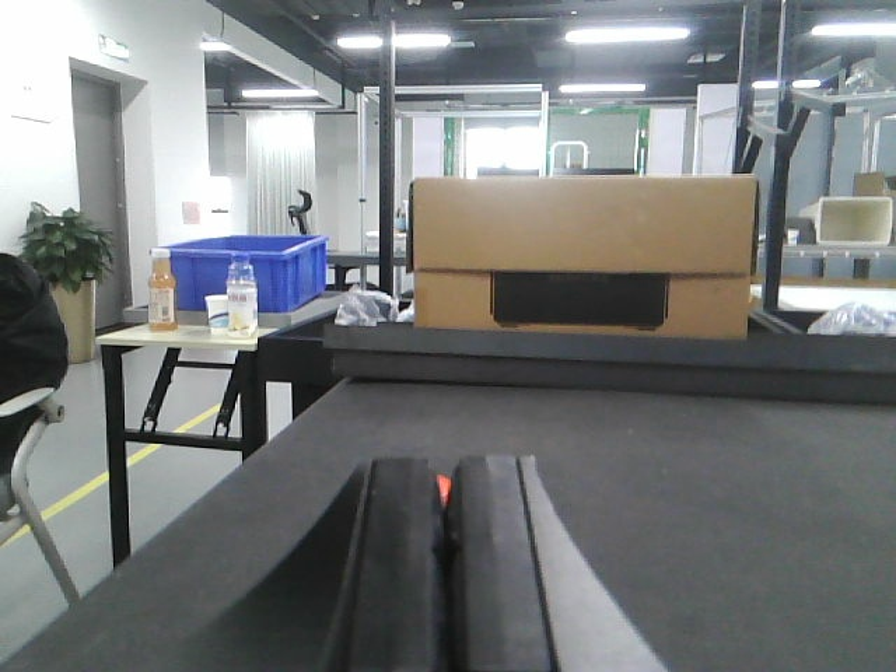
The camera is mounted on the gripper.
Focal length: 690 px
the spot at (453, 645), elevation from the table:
208 millimeters
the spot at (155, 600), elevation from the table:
0 millimeters
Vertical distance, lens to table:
252 millimeters
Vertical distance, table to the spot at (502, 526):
212 millimeters
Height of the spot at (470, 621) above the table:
209 millimeters
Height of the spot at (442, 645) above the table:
208 millimeters
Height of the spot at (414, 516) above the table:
213 millimeters
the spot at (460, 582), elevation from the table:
210 millimeters
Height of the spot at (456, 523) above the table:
212 millimeters
